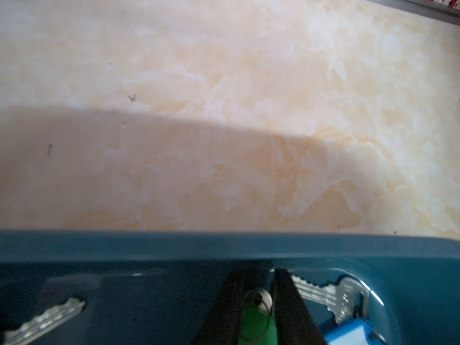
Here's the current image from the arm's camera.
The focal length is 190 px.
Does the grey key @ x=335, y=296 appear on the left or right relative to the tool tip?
Right.
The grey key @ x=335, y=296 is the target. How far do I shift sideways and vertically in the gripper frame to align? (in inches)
Right by 1.8 inches, then down by 0.8 inches.
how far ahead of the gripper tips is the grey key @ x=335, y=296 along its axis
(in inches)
0.2 inches.
